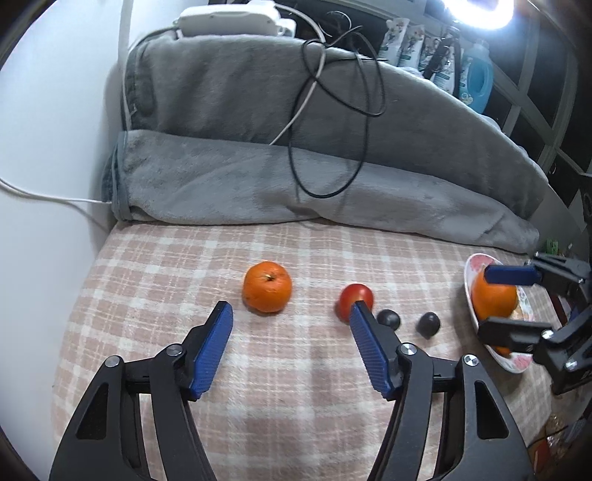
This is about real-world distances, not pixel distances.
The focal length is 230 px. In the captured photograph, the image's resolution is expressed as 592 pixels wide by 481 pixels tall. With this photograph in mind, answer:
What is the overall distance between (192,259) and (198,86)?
188 millimetres

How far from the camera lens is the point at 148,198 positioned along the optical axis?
204 mm

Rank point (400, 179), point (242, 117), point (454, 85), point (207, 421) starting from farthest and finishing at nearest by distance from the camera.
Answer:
point (454, 85) > point (400, 179) > point (242, 117) > point (207, 421)

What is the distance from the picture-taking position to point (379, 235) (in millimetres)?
277

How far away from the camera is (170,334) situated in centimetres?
15.3

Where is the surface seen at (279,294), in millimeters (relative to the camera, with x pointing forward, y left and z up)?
(171, 9, -37)

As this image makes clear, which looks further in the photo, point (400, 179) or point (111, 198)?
point (400, 179)

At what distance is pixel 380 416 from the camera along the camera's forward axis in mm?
131

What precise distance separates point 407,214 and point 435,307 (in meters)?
0.123

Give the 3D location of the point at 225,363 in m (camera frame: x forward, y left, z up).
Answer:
(0.148, 0.049, -0.088)

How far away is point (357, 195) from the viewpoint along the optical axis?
0.247 metres

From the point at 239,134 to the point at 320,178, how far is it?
10.9cm

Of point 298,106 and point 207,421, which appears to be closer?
point 207,421

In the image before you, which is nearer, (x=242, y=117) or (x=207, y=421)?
(x=207, y=421)

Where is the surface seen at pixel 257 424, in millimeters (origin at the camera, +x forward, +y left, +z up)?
(120, 24, -123)

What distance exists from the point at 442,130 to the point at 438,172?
0.224 feet

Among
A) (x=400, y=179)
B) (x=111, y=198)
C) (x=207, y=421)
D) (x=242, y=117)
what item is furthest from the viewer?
(x=400, y=179)

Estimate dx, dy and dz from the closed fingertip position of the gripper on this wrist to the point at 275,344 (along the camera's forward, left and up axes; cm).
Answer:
(3.6, 1.2, -4.3)

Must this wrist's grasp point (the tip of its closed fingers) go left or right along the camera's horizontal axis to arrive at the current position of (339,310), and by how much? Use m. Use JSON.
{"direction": "right", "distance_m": 0.043}

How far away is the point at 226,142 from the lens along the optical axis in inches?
9.26

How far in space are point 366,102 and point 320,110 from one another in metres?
0.056

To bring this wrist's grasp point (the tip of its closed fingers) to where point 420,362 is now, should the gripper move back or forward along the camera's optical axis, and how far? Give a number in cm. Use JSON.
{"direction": "back", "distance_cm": 6.7}

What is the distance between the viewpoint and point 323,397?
0.466 feet

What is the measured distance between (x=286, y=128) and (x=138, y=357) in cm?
26.8

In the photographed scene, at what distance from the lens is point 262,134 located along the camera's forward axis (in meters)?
0.244

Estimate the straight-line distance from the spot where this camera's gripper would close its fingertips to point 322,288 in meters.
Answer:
0.085

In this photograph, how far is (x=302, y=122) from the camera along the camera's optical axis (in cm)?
23.4
